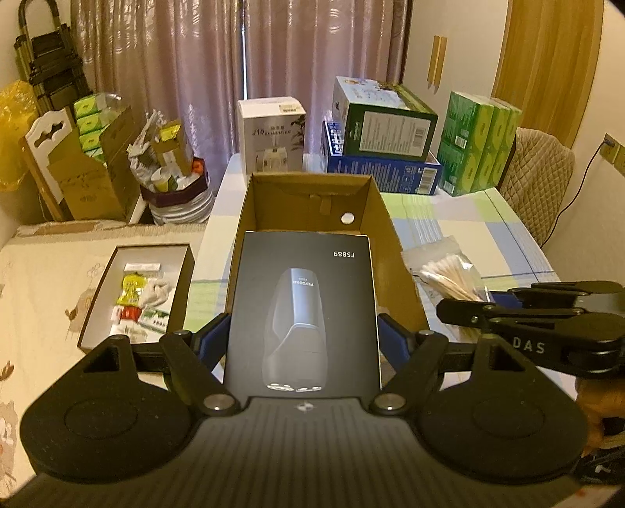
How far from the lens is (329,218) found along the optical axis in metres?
0.55

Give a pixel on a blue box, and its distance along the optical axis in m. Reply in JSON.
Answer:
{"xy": [383, 168], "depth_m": 0.639}

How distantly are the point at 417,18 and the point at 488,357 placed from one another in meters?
1.56

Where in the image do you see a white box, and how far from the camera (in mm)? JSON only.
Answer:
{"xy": [274, 133], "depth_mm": 580}

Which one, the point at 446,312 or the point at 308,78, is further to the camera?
the point at 308,78

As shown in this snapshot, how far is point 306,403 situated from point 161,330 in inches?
28.35

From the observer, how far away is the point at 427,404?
5.5 centimetres

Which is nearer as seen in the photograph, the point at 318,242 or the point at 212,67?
the point at 318,242

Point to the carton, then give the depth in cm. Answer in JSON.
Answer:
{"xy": [384, 254], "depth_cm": 42.8}

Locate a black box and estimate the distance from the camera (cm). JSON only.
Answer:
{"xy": [303, 313], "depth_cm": 14.4}

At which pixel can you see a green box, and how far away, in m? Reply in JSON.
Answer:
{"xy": [387, 125], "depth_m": 0.565}

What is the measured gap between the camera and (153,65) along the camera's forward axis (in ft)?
3.96

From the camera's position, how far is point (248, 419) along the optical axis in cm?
5.4

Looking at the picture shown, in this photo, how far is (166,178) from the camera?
3.331 feet

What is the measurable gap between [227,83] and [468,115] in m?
1.26

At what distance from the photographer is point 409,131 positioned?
0.57 m

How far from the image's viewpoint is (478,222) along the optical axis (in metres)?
0.63

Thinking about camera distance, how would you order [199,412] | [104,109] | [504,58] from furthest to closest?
[104,109] → [504,58] → [199,412]

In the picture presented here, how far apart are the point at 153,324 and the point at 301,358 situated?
677 millimetres

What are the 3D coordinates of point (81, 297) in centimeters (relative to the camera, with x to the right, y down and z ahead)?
(-71.7, 16.2, 72.1)

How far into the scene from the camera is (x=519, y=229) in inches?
24.46

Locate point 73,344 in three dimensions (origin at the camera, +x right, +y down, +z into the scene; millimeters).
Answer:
(-664, 279, 599)
